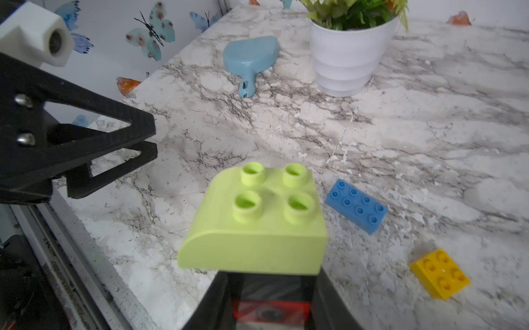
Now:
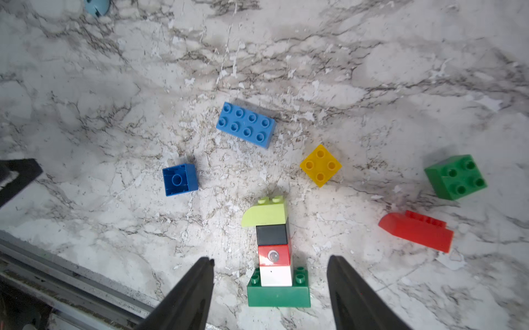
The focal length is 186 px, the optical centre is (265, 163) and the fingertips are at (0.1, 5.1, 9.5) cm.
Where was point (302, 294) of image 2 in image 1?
out of view
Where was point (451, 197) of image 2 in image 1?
out of view
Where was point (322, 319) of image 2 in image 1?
out of view
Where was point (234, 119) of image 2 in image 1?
[346, 195]
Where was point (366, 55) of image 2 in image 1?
[477, 182]
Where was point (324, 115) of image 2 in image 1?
[436, 222]
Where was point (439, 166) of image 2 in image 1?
out of view
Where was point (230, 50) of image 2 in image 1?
[343, 144]
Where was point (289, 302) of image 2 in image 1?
out of view
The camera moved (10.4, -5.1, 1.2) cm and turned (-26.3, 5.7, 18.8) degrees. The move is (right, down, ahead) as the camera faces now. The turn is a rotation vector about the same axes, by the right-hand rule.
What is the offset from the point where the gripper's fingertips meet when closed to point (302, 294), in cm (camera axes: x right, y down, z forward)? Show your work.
Same point in image 1: out of view, so can't triangulate
Depth by eye ≈ 18.2 cm
Right of the camera ≈ 3.6 cm
Down from the camera ≈ 12.0 cm
Offset = (right, down, depth) − fingertips = (3.6, 12.0, 18.2) − (0.1, 5.1, 9.5) = (3.5, 6.9, 8.7) cm
Would closing now pinch that exact spot? no
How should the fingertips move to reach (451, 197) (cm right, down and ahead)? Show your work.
Same point in image 1: out of view, so can't triangulate
Depth by eye ≈ 17.6 cm
Right of the camera ≈ 17.7 cm
Down from the camera ≈ 3.0 cm
Offset = (right, down, depth) − fingertips = (17.7, 3.0, 17.6) − (0.1, 5.1, 9.5) = (17.6, -2.1, 8.1) cm
Would closing now pinch that exact spot? no
